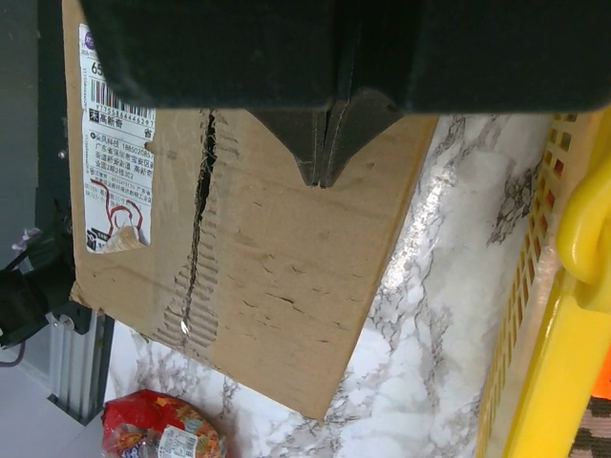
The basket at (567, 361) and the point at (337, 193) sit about 96 mm from each other.
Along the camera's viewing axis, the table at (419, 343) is 377 mm out.
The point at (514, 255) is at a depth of 317 mm.
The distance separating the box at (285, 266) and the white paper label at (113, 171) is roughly 110 mm.
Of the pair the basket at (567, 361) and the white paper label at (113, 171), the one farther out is the white paper label.
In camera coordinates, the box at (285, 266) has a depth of 179 mm.
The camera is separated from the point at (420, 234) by 342 mm.
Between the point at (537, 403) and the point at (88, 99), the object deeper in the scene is the point at (88, 99).
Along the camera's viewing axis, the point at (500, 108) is 34 mm out.
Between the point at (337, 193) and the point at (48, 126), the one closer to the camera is the point at (337, 193).
